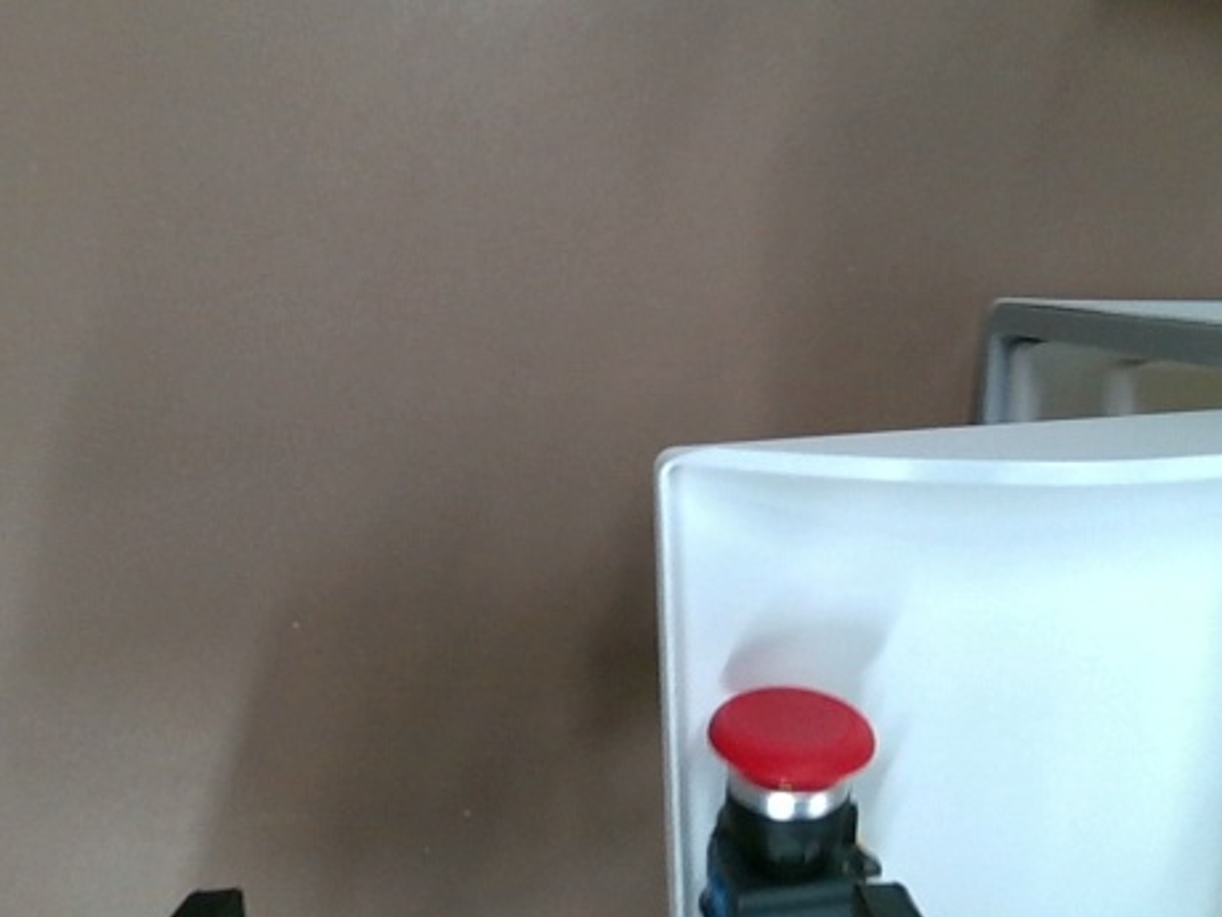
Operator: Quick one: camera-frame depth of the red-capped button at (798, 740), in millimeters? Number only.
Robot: 227
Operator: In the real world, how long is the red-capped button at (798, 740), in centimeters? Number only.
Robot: 3.6
